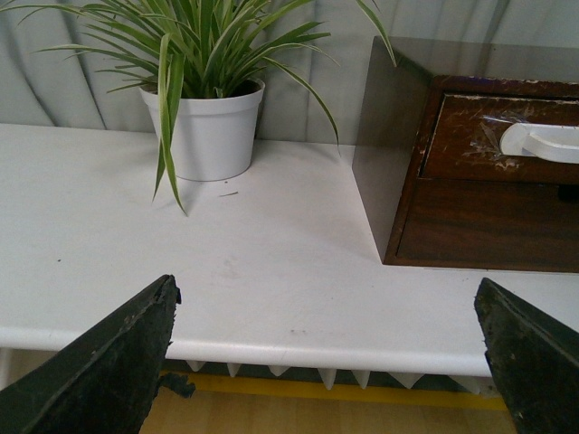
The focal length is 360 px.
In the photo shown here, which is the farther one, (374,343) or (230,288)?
(230,288)

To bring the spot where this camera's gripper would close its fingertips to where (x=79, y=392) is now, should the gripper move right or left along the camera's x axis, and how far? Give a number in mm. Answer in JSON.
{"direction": "left", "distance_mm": 45}

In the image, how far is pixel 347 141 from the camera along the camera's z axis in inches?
26.84

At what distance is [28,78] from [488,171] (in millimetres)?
740

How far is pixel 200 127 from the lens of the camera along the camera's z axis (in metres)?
0.482

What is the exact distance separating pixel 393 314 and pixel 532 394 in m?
0.277

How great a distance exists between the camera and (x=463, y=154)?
12.82 inches

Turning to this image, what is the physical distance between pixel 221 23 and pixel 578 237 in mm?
493

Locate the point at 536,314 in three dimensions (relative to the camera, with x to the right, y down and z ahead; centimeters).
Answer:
(5.7, 2.1, 8.3)

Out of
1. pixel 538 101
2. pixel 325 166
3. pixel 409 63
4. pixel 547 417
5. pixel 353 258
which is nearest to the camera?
pixel 547 417

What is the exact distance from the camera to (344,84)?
0.619 m

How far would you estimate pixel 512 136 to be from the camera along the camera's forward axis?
1.024 ft

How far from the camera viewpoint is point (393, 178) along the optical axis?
37.8 centimetres

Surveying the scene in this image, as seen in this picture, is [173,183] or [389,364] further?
[173,183]

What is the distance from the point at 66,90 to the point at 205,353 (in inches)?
23.07

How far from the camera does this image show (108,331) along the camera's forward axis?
0.074 meters

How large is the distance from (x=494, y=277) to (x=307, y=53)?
0.435 m

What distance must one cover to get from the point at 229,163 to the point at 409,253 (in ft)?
0.959

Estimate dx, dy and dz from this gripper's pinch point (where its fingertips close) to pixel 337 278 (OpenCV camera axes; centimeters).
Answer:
(4.2, 3.9, 28.2)

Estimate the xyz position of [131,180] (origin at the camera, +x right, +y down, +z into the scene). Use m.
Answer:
(-0.234, -0.062, 0.532)

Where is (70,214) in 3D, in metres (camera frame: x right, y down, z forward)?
(-0.278, -0.009, 0.454)

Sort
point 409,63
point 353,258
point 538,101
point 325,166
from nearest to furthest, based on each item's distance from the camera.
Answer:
point 538,101, point 409,63, point 353,258, point 325,166

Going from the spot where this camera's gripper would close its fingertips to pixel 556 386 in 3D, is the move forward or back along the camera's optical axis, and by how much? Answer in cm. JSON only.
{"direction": "back", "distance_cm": 2.9}

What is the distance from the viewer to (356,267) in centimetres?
40.0

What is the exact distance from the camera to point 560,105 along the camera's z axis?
0.302 metres

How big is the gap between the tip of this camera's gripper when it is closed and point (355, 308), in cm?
26.2

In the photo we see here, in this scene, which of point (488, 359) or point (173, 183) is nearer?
point (488, 359)
